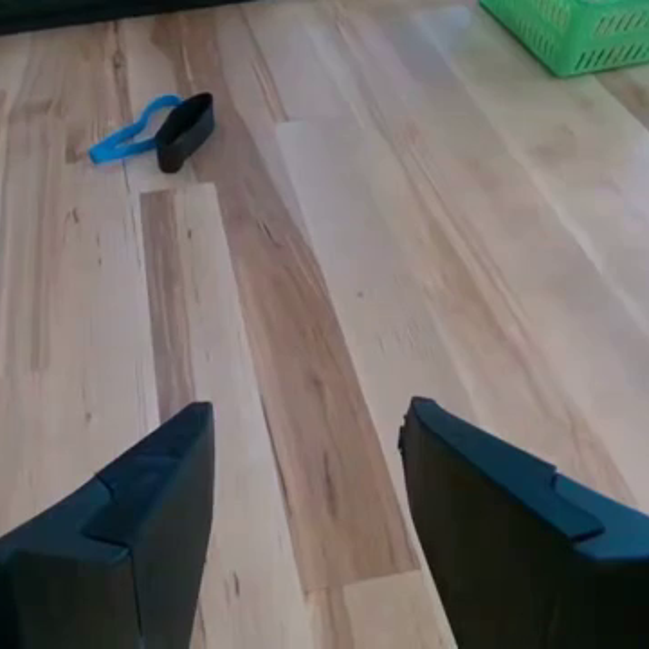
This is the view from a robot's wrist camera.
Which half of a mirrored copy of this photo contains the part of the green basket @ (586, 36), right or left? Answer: left
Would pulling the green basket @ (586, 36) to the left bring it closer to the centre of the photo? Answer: yes
